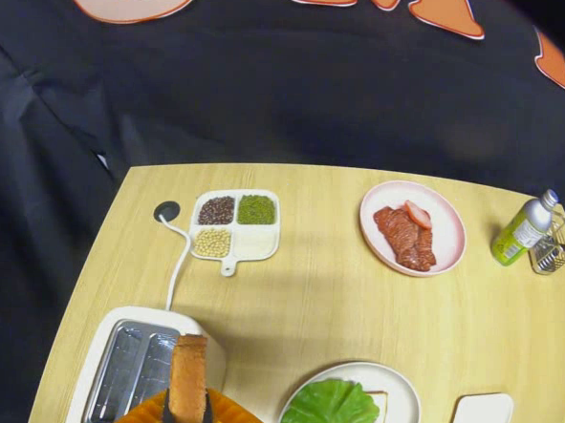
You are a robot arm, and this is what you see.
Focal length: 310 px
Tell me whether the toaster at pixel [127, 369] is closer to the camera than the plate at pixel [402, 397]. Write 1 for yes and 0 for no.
1
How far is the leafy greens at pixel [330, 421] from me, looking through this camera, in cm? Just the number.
30.3
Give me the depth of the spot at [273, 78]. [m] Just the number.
0.594
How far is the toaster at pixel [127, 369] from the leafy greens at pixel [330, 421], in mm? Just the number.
259
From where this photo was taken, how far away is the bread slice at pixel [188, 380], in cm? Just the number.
10.6
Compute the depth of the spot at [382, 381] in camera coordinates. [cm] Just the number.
35.0
